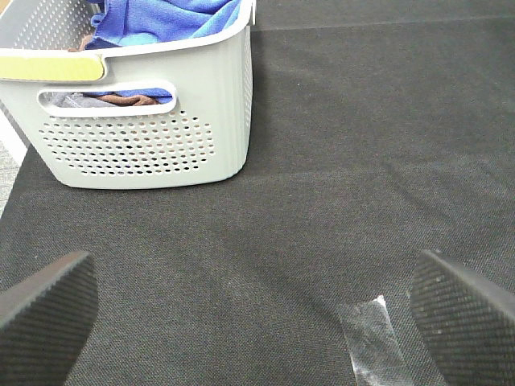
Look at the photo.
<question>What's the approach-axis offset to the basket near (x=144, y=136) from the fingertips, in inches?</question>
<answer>11.2 in in the pointing direction.</answer>
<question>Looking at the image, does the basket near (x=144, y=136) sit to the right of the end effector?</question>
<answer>no</answer>
